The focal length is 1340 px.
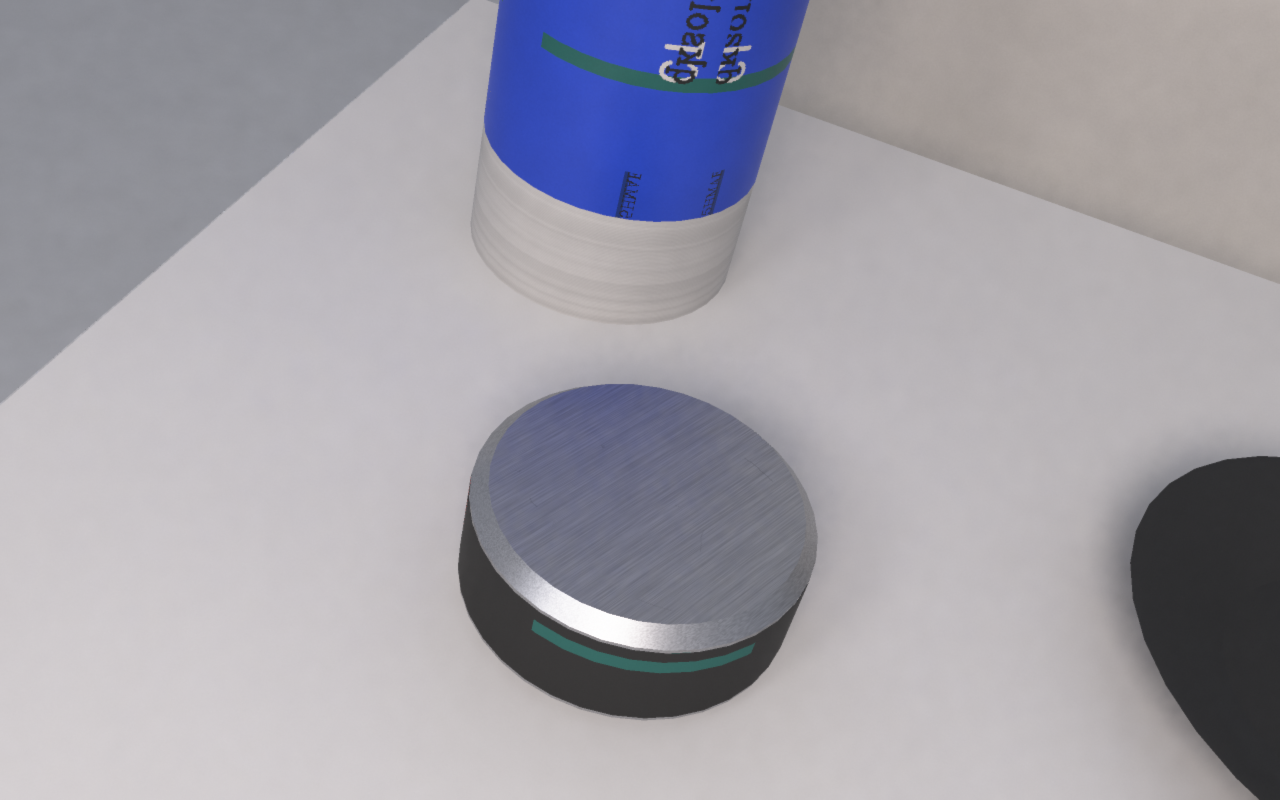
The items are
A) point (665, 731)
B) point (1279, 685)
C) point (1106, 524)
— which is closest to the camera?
point (665, 731)

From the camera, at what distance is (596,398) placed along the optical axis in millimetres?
340

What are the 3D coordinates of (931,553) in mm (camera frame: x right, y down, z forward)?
(81, 43, 372)

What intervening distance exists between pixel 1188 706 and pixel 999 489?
0.092 metres

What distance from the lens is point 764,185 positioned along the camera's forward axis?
1.623ft

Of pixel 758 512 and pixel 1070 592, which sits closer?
pixel 758 512

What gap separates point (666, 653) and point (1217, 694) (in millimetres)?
152

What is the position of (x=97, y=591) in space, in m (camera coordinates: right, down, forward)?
(-0.126, 0.045, 0.311)

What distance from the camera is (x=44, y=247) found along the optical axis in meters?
1.497

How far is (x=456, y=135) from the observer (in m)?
0.479

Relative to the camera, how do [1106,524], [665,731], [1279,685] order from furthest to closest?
1. [1106,524]
2. [1279,685]
3. [665,731]

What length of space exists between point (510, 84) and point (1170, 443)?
0.776 ft

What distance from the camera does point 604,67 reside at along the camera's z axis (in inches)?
14.18

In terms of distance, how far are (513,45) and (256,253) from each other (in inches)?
4.09

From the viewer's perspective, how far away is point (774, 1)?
356 millimetres

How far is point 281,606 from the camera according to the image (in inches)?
12.51

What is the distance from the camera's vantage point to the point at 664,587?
299 millimetres

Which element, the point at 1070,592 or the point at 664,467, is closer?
the point at 664,467

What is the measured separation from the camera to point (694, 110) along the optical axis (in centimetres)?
36.9

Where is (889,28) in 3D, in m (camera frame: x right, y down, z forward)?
(0.112, -0.167, 0.601)

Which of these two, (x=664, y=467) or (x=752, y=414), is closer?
(x=664, y=467)

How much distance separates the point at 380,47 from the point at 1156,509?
1751 mm

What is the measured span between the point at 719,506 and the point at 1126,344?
213mm
